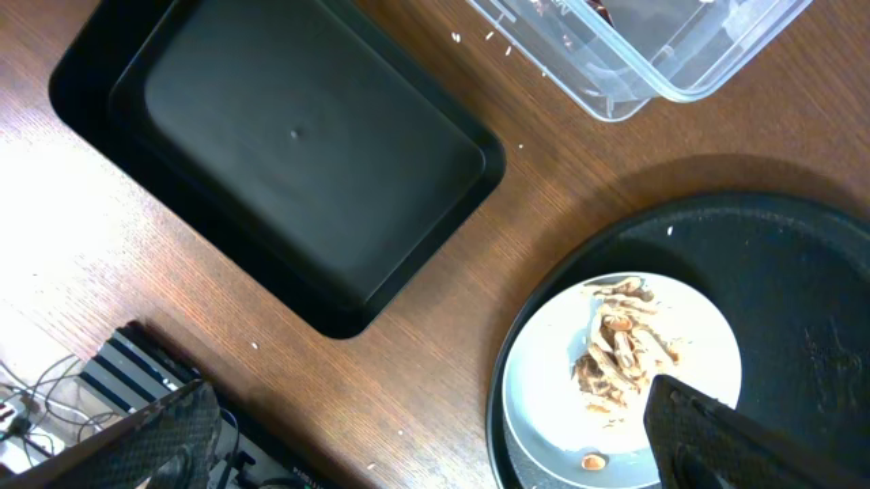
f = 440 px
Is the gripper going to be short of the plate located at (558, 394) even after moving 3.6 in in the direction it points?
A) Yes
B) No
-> A) Yes
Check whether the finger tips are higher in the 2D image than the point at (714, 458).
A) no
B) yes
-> B) yes
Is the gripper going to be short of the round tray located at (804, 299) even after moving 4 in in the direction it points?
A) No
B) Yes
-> B) Yes
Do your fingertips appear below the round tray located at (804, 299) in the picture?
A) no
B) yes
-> B) yes
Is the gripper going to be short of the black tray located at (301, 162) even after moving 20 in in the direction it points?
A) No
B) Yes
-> A) No
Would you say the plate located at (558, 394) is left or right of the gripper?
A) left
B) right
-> B) right
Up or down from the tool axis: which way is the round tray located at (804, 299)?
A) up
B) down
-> B) down
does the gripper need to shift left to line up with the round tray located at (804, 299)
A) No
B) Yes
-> A) No
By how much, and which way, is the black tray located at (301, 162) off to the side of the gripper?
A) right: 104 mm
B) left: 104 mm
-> B) left: 104 mm
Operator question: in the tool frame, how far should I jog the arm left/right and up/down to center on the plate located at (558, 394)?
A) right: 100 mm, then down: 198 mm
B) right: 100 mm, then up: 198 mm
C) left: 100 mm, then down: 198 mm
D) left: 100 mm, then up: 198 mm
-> A) right: 100 mm, then down: 198 mm
